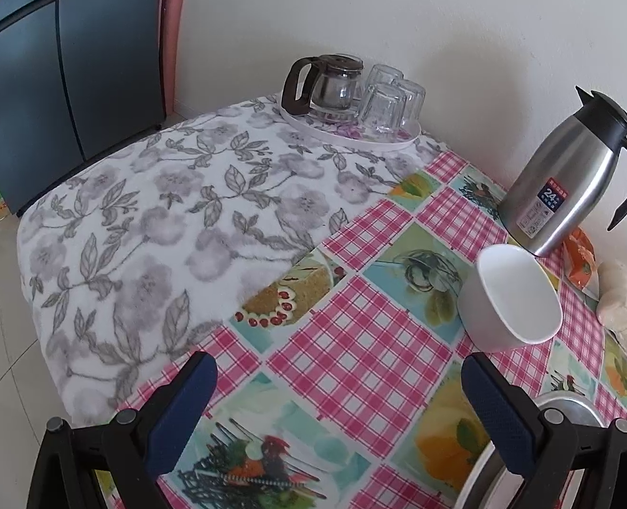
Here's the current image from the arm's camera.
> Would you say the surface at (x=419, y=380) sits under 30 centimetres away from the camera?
yes
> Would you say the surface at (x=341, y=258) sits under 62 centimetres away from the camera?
yes
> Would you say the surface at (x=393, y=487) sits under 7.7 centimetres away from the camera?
no
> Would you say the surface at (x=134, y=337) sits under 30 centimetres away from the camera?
yes
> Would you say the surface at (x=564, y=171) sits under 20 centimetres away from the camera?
no
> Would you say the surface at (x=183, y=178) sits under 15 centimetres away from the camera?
no
